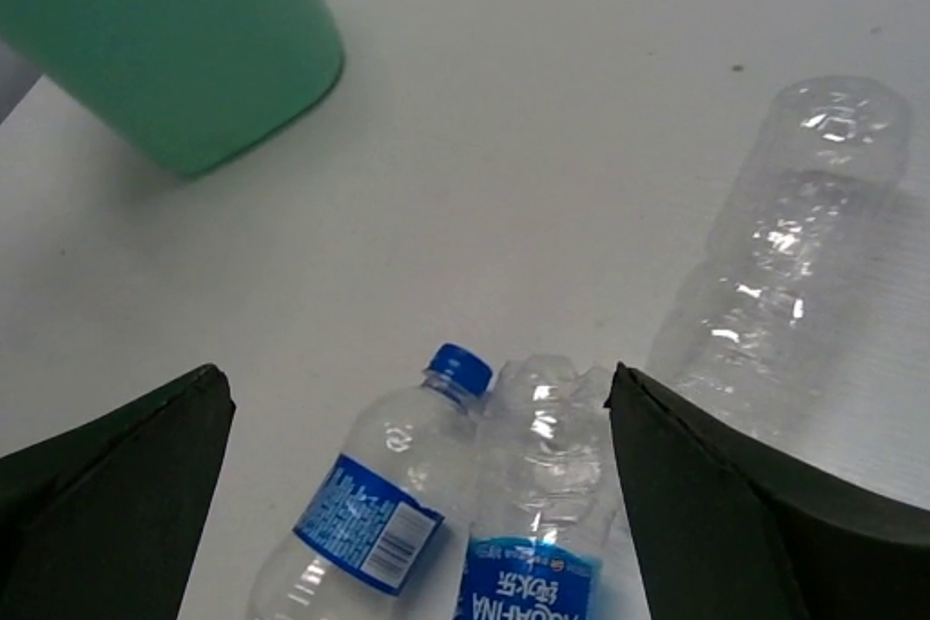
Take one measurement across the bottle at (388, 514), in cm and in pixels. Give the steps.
Actual size: about 5.3 cm
Edge pixels: (327, 479), (430, 539)
Apparent size = sqrt((430 - 327)^2 + (539 - 479)^2) = 119 px
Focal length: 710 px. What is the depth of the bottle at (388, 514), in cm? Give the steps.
Depth = focal length * actual size / apparent size = 710 * 5.3 / 119 = 31.6 cm
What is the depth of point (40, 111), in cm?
73.1
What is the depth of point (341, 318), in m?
0.438
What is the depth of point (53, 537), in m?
0.083
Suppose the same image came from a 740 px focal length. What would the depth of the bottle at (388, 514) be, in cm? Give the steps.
Depth = focal length * actual size / apparent size = 740 * 5.3 / 119 = 33.0 cm
